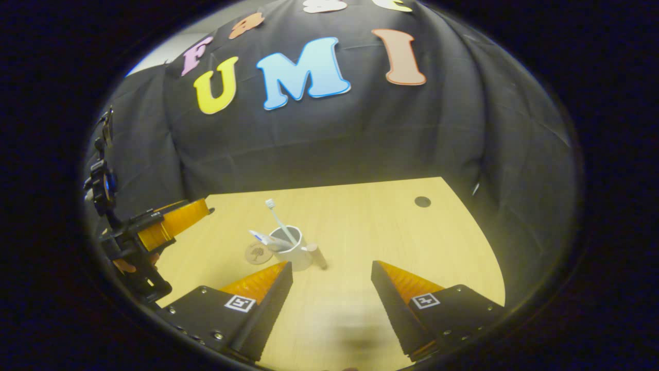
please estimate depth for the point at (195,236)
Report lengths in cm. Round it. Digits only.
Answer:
46
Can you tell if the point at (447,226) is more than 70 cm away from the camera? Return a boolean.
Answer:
False
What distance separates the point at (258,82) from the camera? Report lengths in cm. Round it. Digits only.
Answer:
46
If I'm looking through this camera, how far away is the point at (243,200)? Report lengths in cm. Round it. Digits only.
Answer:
64
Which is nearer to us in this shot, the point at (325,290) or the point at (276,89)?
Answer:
point at (325,290)
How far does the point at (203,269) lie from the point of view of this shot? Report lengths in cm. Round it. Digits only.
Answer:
33
